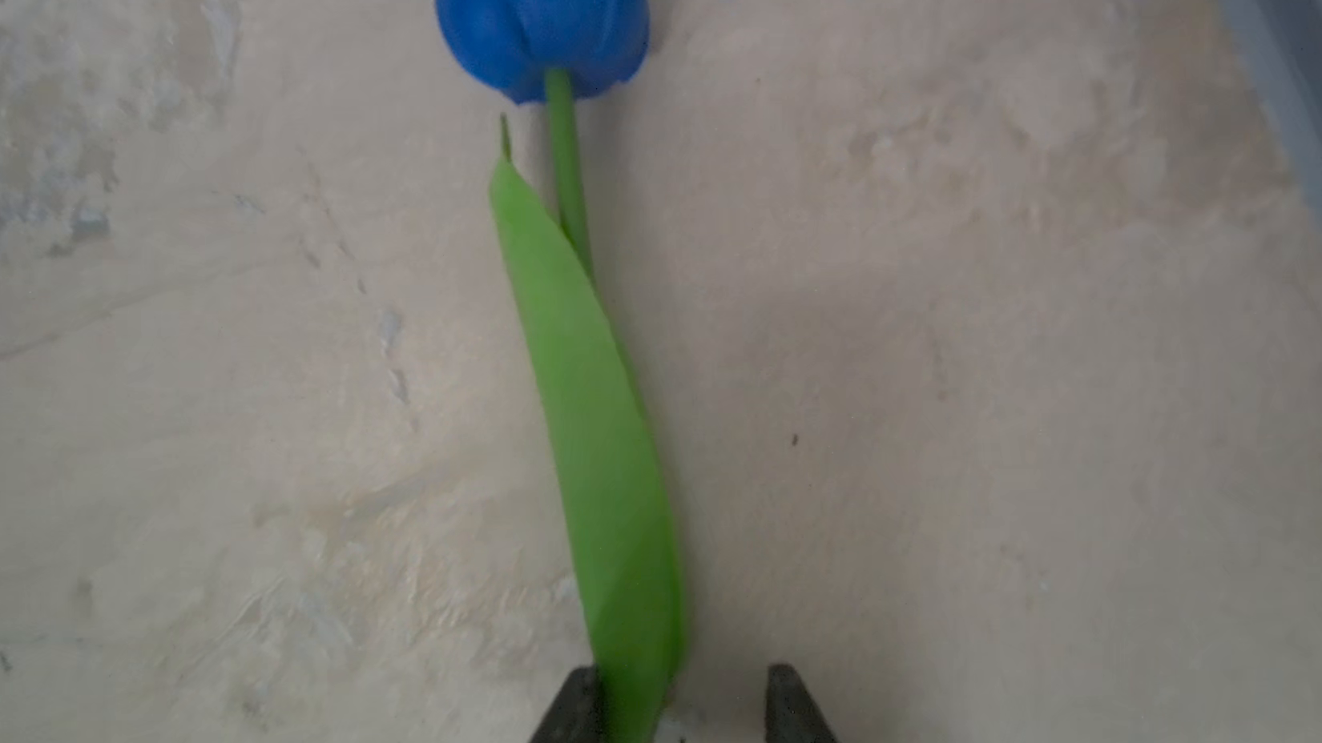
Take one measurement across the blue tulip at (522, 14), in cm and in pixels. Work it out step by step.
True size ≈ 3.6 cm
Edges: (437, 14), (647, 14)
Apparent size = 647 - 437 = 210 px
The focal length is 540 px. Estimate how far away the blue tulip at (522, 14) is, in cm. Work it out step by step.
Depth = focal length × true size / apparent size = 540 × 3.6 / 210 = 9.3 cm
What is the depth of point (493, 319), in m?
0.110
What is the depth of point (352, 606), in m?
0.111
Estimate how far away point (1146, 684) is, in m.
0.091
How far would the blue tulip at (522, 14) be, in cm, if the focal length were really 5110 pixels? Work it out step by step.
Depth = focal length × true size / apparent size = 5110 × 3.6 / 210 = 87.6 cm
